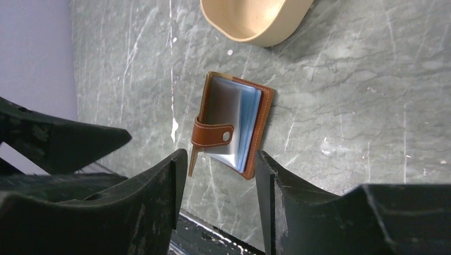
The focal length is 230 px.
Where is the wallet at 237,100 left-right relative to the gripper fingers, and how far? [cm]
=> 1.3 cm right
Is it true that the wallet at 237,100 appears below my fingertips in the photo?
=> no
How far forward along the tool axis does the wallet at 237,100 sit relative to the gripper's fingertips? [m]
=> roughly 0.094 m
